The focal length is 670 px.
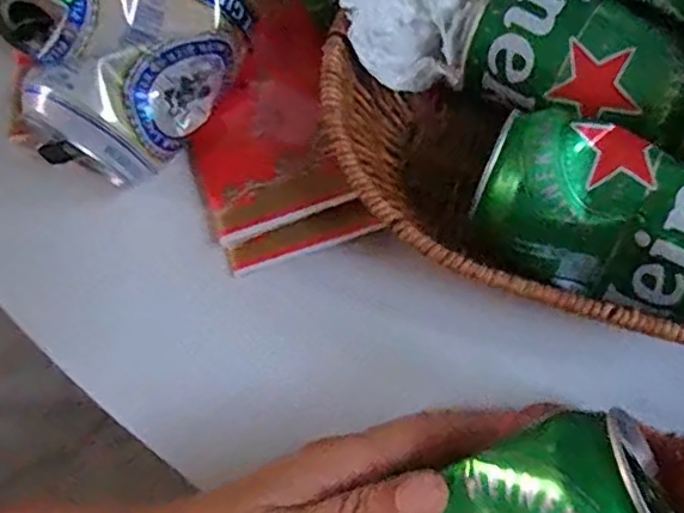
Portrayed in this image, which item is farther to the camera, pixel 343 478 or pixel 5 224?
pixel 5 224

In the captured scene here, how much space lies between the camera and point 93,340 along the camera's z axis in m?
0.349

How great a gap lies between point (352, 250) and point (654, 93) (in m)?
0.151

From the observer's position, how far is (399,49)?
326 mm

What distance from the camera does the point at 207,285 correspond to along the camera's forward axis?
0.339 metres

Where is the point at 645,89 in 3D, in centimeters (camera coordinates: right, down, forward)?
(12.8, -7.1, 27.9)

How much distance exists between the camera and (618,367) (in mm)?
298

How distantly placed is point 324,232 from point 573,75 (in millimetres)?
132

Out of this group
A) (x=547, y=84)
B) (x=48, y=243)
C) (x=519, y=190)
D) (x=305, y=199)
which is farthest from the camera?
(x=48, y=243)

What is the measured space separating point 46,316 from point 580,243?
0.261 meters

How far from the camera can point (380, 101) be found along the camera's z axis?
0.335 meters

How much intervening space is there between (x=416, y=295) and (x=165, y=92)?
0.481 ft

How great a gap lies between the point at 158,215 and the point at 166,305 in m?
0.046

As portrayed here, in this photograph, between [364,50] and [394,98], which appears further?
[394,98]

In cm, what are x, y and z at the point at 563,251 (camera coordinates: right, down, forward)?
(9.4, -0.2, 27.6)

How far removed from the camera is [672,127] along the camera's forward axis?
0.906 ft

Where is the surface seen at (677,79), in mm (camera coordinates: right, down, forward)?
(141, -75, 276)

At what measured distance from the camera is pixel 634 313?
0.234m

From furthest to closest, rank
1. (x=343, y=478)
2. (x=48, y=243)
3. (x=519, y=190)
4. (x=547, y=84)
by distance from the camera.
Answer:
(x=48, y=243) > (x=547, y=84) > (x=519, y=190) > (x=343, y=478)

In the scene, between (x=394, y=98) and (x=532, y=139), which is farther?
(x=394, y=98)

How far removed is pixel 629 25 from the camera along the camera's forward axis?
0.927ft

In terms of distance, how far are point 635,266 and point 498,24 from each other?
4.79 inches

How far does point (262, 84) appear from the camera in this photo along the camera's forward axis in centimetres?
35.9
